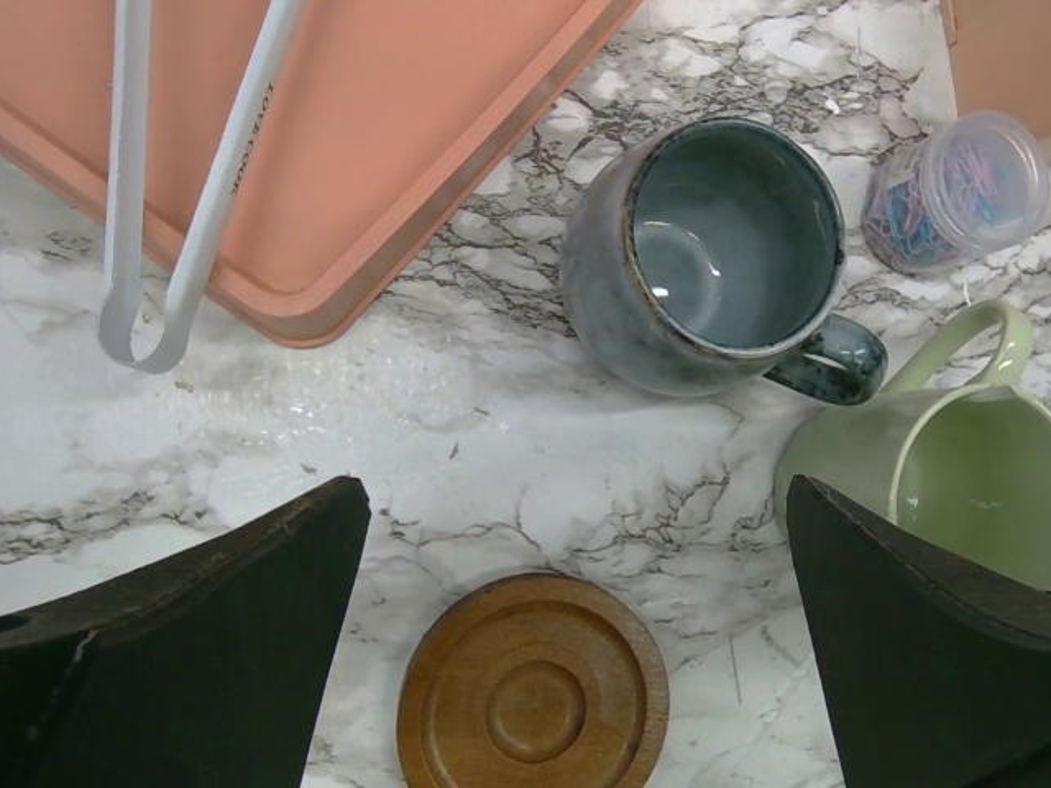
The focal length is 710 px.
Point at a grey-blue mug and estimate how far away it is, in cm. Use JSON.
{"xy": [711, 248], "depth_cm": 30.8}
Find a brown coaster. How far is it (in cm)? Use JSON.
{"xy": [529, 696], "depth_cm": 28.5}
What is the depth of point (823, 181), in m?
0.24
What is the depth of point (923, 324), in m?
0.35
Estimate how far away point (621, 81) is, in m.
0.31
